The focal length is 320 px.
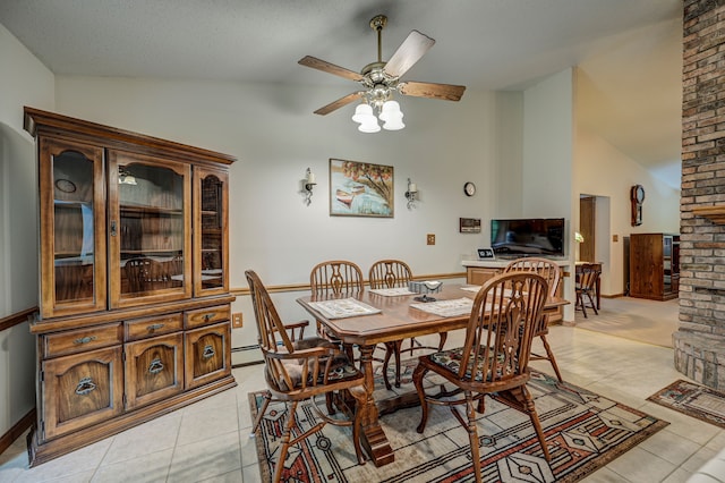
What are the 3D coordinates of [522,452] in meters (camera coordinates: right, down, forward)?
(0.86, 1.14, 1.70)

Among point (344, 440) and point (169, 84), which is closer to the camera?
point (344, 440)

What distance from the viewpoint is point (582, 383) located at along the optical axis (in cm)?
251

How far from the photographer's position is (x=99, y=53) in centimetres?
219

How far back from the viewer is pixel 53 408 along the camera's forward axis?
1.72m

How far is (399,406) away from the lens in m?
2.09

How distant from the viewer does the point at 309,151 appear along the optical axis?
10.9 ft

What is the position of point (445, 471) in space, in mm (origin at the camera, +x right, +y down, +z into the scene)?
(415, 1144, 1575)

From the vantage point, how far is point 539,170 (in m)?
4.39

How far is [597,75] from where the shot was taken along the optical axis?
4.01m

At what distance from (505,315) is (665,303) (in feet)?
20.3

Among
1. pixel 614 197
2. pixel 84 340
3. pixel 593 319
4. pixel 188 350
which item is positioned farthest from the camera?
pixel 614 197

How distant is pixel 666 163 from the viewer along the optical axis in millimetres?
6410

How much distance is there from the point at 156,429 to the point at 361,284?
65.4 inches

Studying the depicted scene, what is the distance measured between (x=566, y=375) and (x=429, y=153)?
9.18ft

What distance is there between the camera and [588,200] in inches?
242

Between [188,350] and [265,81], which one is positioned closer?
[188,350]

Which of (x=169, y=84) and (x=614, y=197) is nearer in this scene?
(x=169, y=84)

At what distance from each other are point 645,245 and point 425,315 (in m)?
6.54

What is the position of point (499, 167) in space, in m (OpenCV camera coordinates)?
(1.97, -1.07, 4.55)

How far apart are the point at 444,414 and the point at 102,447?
2.05 m

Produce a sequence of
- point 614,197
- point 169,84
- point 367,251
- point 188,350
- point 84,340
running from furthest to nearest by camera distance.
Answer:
point 614,197, point 367,251, point 169,84, point 188,350, point 84,340

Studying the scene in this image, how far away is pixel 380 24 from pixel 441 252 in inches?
106
